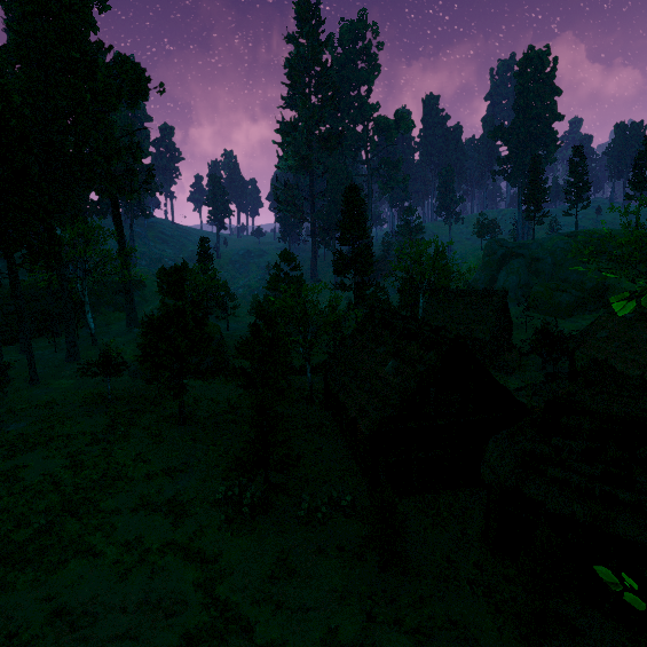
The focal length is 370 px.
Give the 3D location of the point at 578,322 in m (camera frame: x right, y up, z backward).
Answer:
(37.55, 0.27, -55.50)

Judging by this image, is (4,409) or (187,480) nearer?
(187,480)

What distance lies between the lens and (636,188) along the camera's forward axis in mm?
66543

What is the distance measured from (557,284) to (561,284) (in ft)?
10.7

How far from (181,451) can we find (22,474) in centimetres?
823

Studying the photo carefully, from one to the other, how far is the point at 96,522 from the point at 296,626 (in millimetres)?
10838

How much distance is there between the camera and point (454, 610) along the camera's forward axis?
1306cm

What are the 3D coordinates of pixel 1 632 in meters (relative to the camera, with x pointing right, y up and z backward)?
(-10.71, -10.25, -12.08)

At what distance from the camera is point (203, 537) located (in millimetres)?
16373

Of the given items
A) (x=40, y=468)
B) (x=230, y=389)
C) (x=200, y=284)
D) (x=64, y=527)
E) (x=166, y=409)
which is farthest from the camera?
(x=200, y=284)

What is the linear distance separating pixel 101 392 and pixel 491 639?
33.7 metres

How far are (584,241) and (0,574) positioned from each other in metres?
83.2

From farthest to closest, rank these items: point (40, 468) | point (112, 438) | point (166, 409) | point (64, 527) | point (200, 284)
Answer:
point (200, 284) > point (166, 409) > point (112, 438) > point (40, 468) > point (64, 527)

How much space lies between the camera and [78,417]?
27.9 meters

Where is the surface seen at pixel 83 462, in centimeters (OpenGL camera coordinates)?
(-1396, -798, -2094)

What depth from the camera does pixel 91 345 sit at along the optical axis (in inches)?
1871

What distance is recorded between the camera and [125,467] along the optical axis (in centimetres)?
2114

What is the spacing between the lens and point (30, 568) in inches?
575

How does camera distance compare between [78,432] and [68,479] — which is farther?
[78,432]

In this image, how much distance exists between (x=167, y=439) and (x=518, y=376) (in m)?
31.9

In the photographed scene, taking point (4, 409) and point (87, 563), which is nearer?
point (87, 563)

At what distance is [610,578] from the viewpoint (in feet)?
13.4

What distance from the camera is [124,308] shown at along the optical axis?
214 ft
